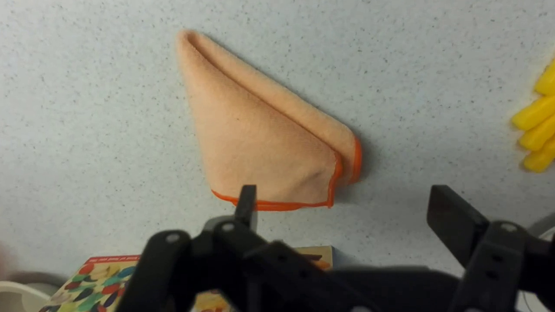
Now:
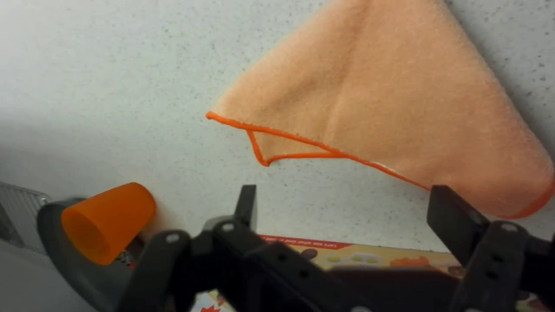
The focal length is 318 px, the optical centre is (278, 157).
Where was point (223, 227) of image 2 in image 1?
on the gripper
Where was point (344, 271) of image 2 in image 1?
on the gripper
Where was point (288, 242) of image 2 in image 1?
[128, 260]
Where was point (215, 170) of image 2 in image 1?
[52, 196]
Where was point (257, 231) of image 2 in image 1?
[100, 253]
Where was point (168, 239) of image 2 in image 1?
on the gripper
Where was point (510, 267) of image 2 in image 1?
on the gripper
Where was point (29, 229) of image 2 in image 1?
out of view
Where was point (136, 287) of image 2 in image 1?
on the gripper
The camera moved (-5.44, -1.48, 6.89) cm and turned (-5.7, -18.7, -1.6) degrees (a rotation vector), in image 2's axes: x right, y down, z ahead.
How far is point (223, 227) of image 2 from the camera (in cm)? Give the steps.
Same point in image 1: it moves with the camera, so can't triangulate
Depth ≈ 11.5 cm
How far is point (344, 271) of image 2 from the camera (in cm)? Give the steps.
Same point in image 1: it moves with the camera, so can't triangulate
Depth ≈ 9.4 cm
